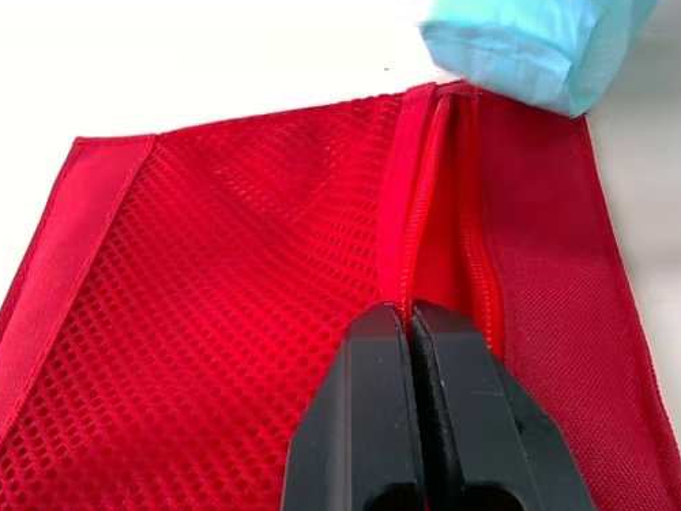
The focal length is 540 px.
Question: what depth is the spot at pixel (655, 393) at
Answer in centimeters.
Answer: About 10.4 centimeters

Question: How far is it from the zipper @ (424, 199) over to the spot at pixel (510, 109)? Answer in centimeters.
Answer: About 4.4 centimeters

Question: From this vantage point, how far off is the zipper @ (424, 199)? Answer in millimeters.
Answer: About 123 millimeters

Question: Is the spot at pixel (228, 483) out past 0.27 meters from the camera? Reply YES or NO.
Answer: NO

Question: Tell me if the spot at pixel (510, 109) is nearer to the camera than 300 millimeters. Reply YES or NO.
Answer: YES

